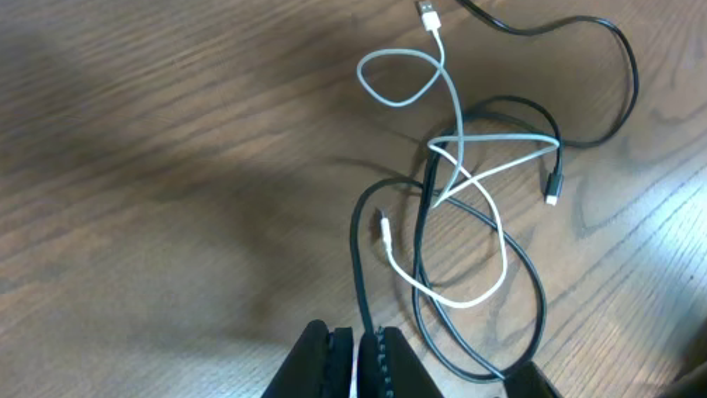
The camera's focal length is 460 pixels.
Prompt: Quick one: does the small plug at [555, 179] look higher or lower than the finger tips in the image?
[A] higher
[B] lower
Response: [A] higher

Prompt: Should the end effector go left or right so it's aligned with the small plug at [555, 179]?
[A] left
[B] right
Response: [B] right

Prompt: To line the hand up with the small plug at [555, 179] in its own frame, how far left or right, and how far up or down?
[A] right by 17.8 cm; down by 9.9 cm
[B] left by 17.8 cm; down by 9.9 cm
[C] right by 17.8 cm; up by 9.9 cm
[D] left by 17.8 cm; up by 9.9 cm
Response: [A] right by 17.8 cm; down by 9.9 cm

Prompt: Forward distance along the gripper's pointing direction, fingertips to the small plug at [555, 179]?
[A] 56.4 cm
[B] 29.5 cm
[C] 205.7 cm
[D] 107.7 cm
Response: [B] 29.5 cm

